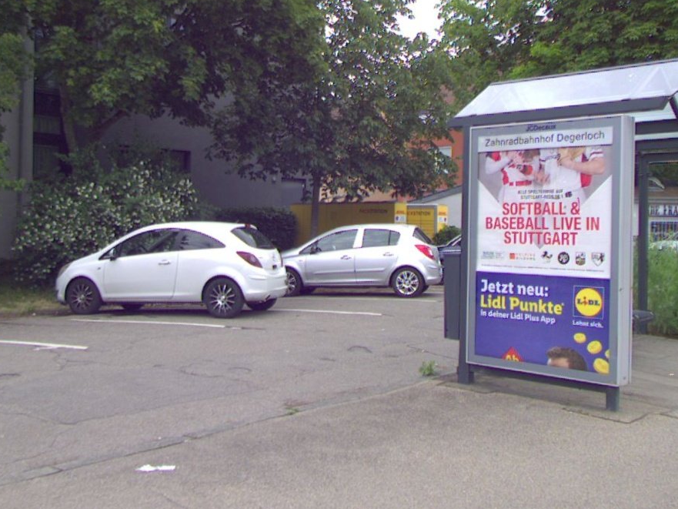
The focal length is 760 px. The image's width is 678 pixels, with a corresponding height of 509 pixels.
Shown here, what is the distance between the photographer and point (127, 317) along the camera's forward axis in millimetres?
11407

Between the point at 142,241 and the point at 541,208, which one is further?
the point at 142,241

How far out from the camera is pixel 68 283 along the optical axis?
12312 mm

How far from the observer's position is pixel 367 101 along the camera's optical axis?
19400 millimetres

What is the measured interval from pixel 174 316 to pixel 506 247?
6278 mm

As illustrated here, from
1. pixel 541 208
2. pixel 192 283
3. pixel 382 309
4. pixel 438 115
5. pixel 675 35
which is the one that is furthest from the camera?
pixel 675 35

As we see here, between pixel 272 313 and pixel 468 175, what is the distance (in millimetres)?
5672

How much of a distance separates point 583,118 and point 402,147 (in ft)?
49.1

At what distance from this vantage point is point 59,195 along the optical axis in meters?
14.7

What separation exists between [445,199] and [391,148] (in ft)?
17.3

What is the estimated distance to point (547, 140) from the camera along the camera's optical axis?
644 centimetres

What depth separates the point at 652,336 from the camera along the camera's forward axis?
32.7ft

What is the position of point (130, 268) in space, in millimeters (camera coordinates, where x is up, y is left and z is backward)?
(-209, 3309, -11880)

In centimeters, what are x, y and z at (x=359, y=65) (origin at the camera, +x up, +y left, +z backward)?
(457, -50, -1918)

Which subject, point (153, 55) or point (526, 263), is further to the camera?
point (153, 55)

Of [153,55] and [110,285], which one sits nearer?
[110,285]

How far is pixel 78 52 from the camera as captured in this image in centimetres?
1374

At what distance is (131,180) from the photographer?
15.1m

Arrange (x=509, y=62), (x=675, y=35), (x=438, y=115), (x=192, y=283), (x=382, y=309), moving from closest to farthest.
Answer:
(x=192, y=283)
(x=382, y=309)
(x=438, y=115)
(x=675, y=35)
(x=509, y=62)

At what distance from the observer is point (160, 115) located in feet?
74.1

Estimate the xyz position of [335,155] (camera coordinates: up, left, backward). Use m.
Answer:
(2.41, 0.10, -19.33)

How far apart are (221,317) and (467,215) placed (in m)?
5.40

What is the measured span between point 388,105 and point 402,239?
4261 mm
